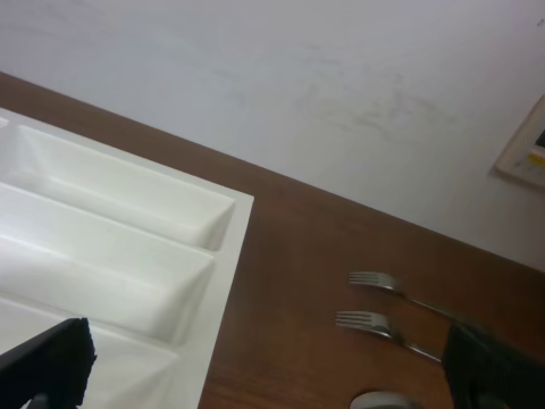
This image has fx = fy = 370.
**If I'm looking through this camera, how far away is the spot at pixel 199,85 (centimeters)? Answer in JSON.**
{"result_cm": 56.8}

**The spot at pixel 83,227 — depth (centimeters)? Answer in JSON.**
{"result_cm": 30.9}

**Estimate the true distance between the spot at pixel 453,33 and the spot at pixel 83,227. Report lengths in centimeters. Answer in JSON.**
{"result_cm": 52.5}

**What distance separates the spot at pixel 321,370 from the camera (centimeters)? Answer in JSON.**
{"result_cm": 31.0}

